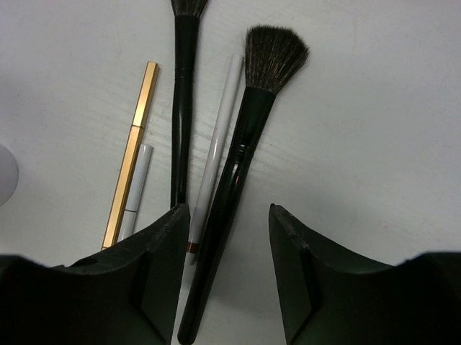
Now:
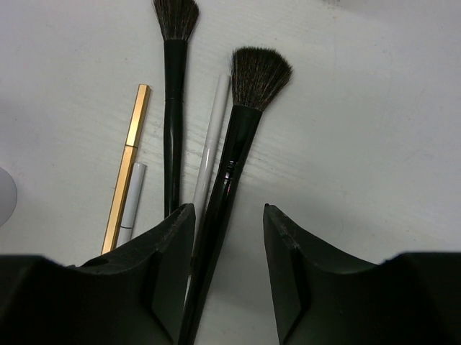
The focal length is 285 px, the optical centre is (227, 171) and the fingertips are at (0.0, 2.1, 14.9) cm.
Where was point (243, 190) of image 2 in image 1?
[253, 177]
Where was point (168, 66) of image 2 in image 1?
[179, 43]
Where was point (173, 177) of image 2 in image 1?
[180, 160]
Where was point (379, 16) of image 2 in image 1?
out of view
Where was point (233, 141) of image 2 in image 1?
[244, 125]
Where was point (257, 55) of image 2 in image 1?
[273, 34]
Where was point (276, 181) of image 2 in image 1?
[288, 168]
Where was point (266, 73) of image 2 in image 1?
[281, 54]
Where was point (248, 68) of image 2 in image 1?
[263, 48]
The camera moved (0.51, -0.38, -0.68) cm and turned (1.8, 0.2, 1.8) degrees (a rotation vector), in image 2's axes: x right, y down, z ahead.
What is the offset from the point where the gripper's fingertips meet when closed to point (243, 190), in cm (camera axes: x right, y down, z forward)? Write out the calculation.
Same point in image 1: (253, 177)
Lens distortion: small
Without the rotation = (253, 177) rotated by (-1.8, -0.2, -1.8) degrees = (252, 185)
Disparity in x = 252 - 243 = 9 px, too small to triangulate
Estimated depth ≈ 17.5 cm
Right of the camera = (x - centre x) * depth / focal length = (243 - 227) * 17.5 / 285 = 1.0 cm
Down from the camera = (y - centre y) * depth / focal length = (190 - 171) * 17.5 / 285 = 1.2 cm
Offset = (right, down, depth) - fingertips = (1.0, 1.2, 17.5) - (0.0, 2.1, 14.9) = (1.0, -0.9, 2.6) cm
Would the fingertips close on that exact spot? no
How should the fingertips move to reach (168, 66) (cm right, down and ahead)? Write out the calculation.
Same point in image 1: (179, 43)
Lens distortion: small
Without the rotation = (179, 43) rotated by (-1.8, -0.2, -1.8) degrees = (175, 55)
Disparity in y = 55 - 66 = -11 px
Pixels from centre = 55 - 171 = -116 px
Depth = (focal length * move down - pixels from centre * move ahead) / disparity = (285 * (-0.38) - (-116) * (-0.68)) / (-11) = (-108.3 - 78.88) / (-11) = -187.18 / (-11) = 17.0 cm
Right of the camera = (x - centre x) * depth / focal length = (168 - 227) * 17.0 / 285 = -3.5 cm
Down from the camera = (y - centre y) * depth / focal length = (66 - 171) * 17.0 / 285 = -6.3 cm
Offset = (right, down, depth) - fingertips = (-3.5, -6.3, 17.0) - (0.0, 2.1, 14.9) = (-3.5, -8.4, 2.1) cm
Would the fingertips close on that exact spot? no
